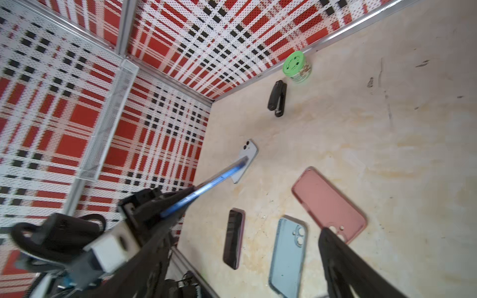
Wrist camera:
The pink case at (327,205) lies ahead of the gripper tips, along the gripper axis, by 196 mm.
To be in line with the pink case at (327,205), the fingertips should slide 181 mm to the right.
